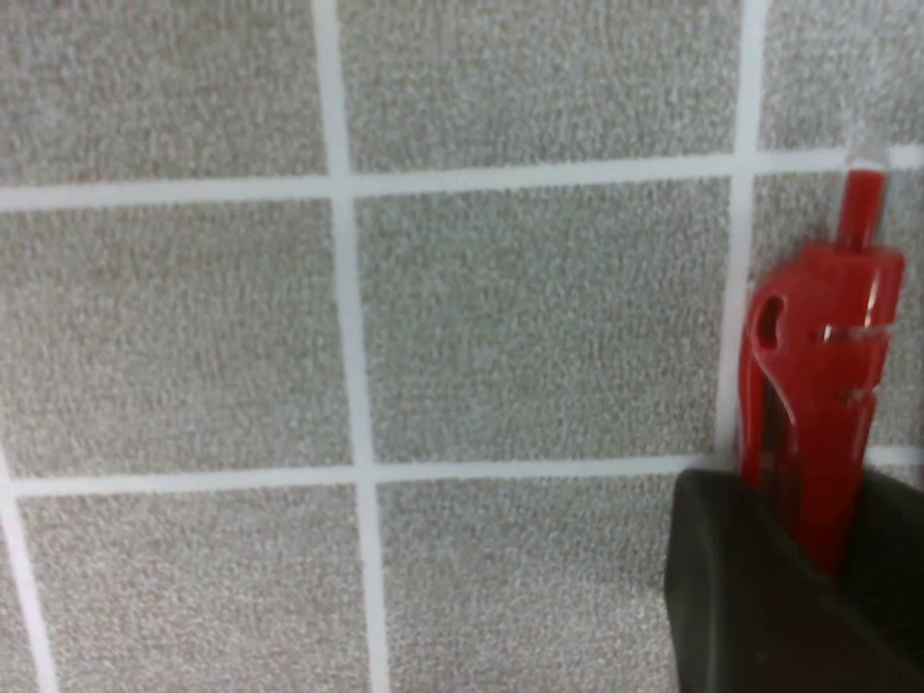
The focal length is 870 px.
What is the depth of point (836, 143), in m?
0.102
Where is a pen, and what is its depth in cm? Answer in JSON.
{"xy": [816, 376], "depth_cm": 10.2}
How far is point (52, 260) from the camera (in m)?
0.106
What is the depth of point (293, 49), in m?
0.099
